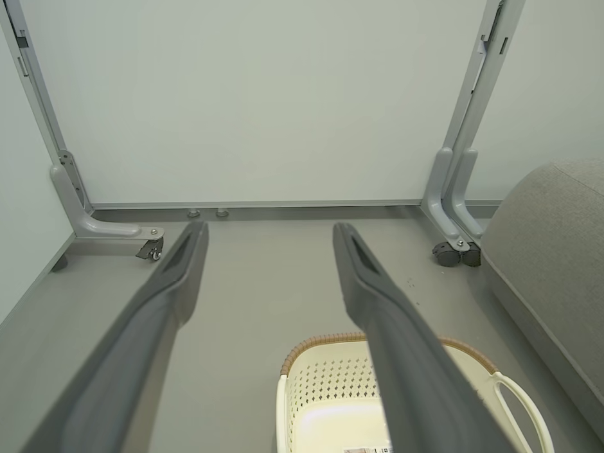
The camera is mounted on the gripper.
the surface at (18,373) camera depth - 50.8 cm
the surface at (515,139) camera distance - 86.2 cm
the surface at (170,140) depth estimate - 72.1 cm
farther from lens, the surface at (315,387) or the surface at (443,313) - the surface at (443,313)
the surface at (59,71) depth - 59.0 cm
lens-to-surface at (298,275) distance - 76.6 cm
